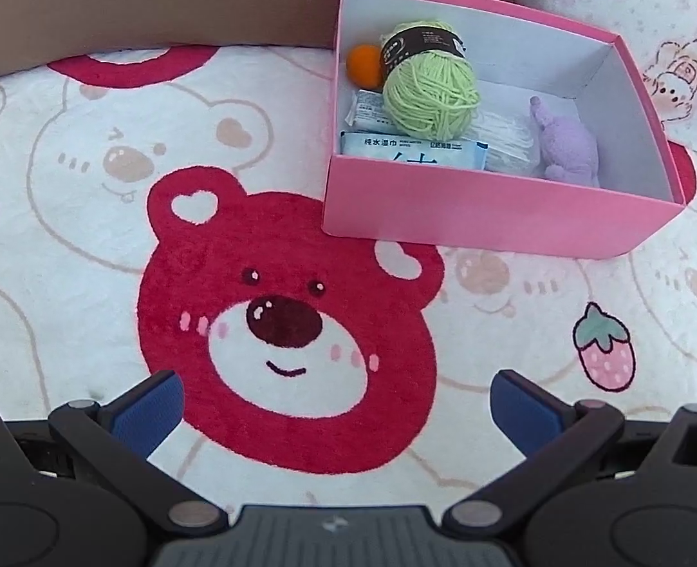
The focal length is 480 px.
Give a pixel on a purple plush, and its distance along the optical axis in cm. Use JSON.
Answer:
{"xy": [569, 145], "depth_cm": 39.8}

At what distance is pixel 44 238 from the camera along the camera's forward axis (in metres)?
0.345

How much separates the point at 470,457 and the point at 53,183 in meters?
0.416

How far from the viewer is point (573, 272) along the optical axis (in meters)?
0.402

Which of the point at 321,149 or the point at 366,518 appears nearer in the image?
the point at 366,518

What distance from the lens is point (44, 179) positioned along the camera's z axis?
1.200 ft

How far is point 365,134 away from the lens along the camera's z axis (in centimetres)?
40.1

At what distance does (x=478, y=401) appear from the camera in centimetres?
34.9

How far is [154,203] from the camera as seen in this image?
1.221 ft

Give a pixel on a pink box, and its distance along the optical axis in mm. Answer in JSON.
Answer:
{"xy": [489, 216], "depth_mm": 346}

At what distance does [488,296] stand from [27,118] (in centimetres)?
47.2

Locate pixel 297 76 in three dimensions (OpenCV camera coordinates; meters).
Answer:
(-0.049, -0.202, 0.438)

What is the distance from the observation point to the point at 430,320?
14.55 inches

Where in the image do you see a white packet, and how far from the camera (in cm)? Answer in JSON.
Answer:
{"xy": [508, 142], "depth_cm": 41.3}

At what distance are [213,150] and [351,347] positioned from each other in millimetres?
208

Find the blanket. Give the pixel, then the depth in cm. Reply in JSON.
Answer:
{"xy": [38, 252], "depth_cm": 34.1}

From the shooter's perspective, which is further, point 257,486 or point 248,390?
point 248,390

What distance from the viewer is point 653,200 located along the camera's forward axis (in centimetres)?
30.7

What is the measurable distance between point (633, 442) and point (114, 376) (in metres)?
0.325

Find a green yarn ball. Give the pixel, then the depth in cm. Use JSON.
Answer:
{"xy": [429, 87], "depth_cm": 34.2}

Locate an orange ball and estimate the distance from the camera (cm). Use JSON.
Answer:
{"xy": [363, 65], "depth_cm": 41.9}

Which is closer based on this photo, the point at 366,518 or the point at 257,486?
the point at 366,518

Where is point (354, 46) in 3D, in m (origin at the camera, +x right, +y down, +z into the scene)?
(0.008, -0.232, 0.433)
